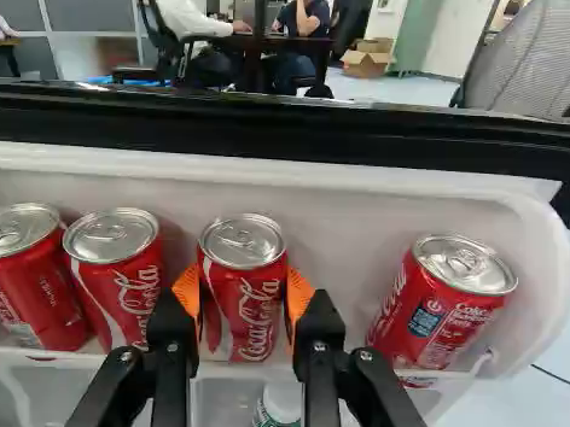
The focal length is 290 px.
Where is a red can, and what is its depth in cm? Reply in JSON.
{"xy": [242, 250], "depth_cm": 16.6}
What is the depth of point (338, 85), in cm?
491.7
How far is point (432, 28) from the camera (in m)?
5.809
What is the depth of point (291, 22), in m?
2.631
